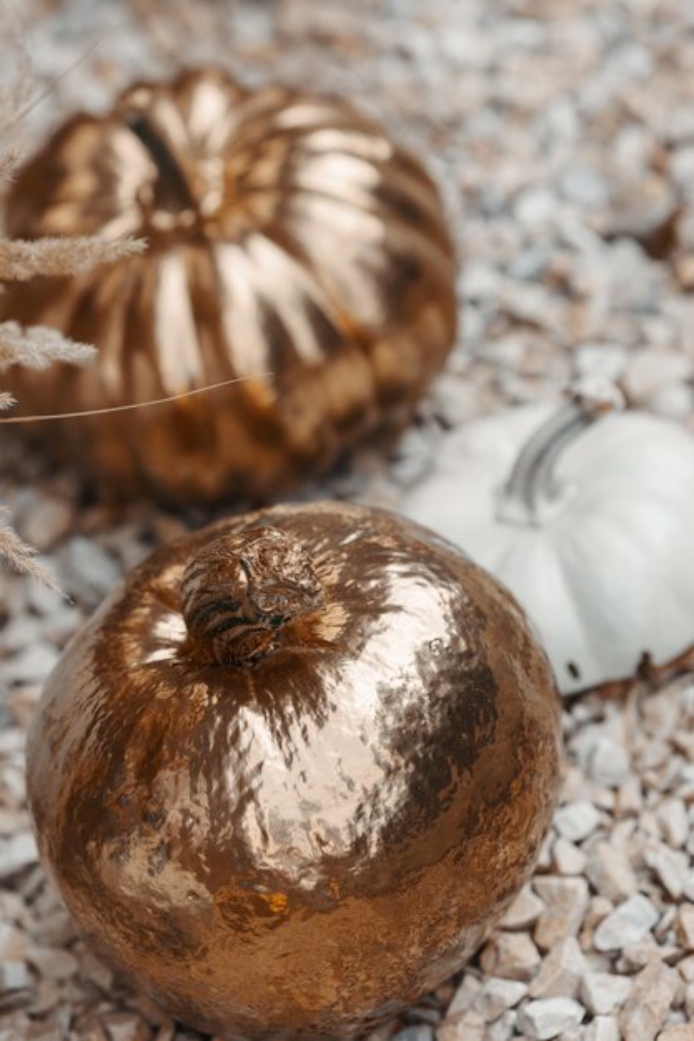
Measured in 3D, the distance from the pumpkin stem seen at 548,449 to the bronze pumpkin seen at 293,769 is 17.4 centimetres.
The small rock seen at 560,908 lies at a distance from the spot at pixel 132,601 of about 15.9 centimetres.
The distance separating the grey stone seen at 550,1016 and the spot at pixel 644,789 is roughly 9.3 centimetres.
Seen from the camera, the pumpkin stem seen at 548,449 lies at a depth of 77.9 centimetres.
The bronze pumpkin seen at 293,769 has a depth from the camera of 64.7 centimetres.
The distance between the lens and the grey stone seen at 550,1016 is 71.2 centimetres.
